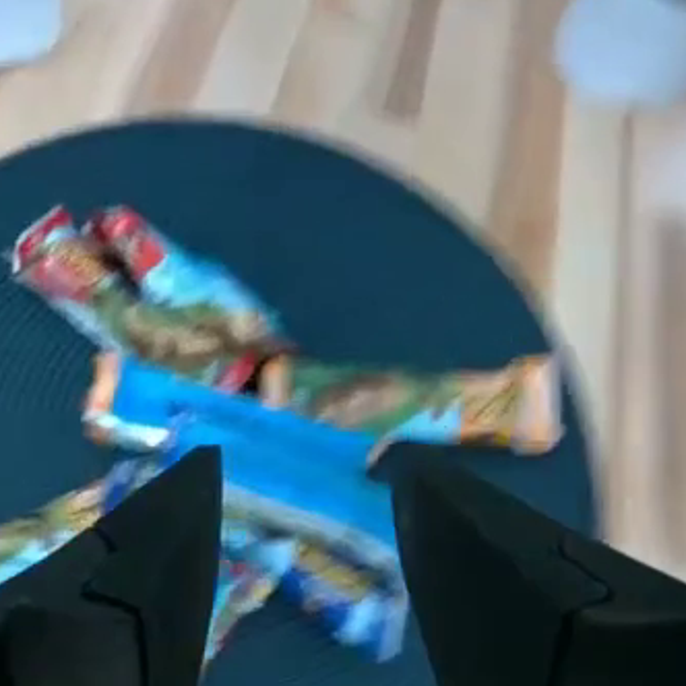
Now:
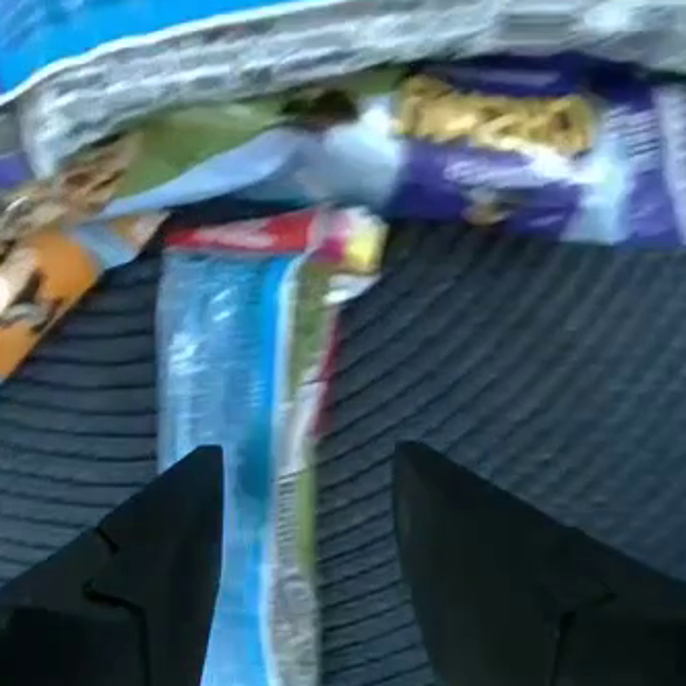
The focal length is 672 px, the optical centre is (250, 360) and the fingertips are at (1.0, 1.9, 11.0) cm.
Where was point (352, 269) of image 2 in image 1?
[254, 598]
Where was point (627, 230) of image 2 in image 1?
[362, 637]
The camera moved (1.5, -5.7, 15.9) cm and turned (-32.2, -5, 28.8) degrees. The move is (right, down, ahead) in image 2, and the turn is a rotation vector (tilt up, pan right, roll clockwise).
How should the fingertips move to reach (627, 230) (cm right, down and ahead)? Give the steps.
Same point in image 1: (362, 637)
Lens distortion: small
Corrected for the turn = (362, 637) rotated by (32.2, 5, -28.8) degrees = (441, 159)
Parallax in x = 441 - 627 = -186 px
Pixels from centre = 441 - 250 = 191 px
Depth = (focal length × move right - pixels from centre × move ahead) / parallax = (672 × 1.5 - 191 × 15.9) / (-186) = (1008 - 3036.9) / (-186) = -2028.9 / (-186) = 10.9 cm
Right of the camera = (x - centre x) × depth / focal length = (627 - 250) × 10.9 / 672 = 6.1 cm
Down from the camera = (y - centre y) × depth / focal length = (230 - 360) × 10.9 / 672 = -2.1 cm
From the fingertips = (right, down, depth) - fingertips = (6.1, -2.1, 10.9) - (1.0, 1.9, 11.0) = (5.1, -4.0, -0.1) cm
Between the fingers? no
